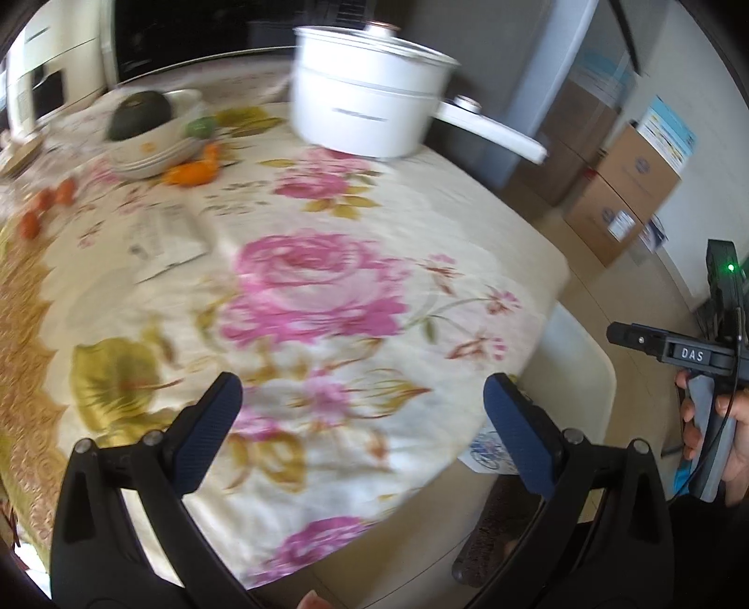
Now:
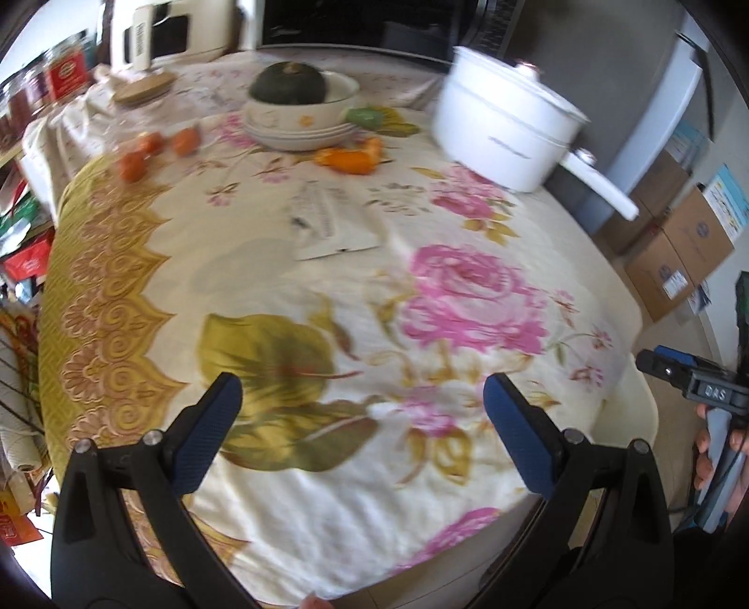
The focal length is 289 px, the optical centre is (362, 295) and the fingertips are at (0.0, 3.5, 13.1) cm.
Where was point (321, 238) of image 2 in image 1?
[152, 258]
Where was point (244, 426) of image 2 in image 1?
[103, 437]
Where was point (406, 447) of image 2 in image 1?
[227, 451]
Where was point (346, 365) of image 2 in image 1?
[169, 375]
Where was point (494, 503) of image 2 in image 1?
[351, 512]
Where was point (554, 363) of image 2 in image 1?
[421, 342]
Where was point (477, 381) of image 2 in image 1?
[306, 377]
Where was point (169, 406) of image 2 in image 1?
[58, 427]
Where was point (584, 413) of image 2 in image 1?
[473, 397]
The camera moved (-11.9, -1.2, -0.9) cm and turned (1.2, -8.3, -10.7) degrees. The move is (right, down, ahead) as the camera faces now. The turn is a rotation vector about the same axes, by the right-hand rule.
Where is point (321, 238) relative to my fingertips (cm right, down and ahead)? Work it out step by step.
In image 1: (152, 258)
Lens distortion: too large to triangulate
Estimated depth ≈ 25.4 cm
Right of the camera = (x - centre x) × depth / focal length = (321 - 362) × 25.4 / 289 = -3.6 cm
Down from the camera = (y - centre y) × depth / focal length = (238 - 295) × 25.4 / 289 = -5.0 cm
Offset = (right, down, depth) - fingertips = (-3.6, -5.0, 25.4) - (0.0, 3.5, 13.1) = (-3.6, -8.5, 12.3) cm
Would closing now pinch that exact spot? no
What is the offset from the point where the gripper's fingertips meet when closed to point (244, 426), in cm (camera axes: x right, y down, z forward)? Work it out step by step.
In image 1: (103, 437)
Lens distortion: too large to triangulate
Estimated depth ≈ 16.9 cm
Right of the camera ≈ -7.9 cm
Down from the camera ≈ 8.9 cm
Offset = (right, down, depth) - fingertips = (-7.9, 8.9, 16.9) - (0.0, 3.5, 13.1) = (-7.9, 5.4, 3.8) cm
Would closing now pinch that exact spot? no
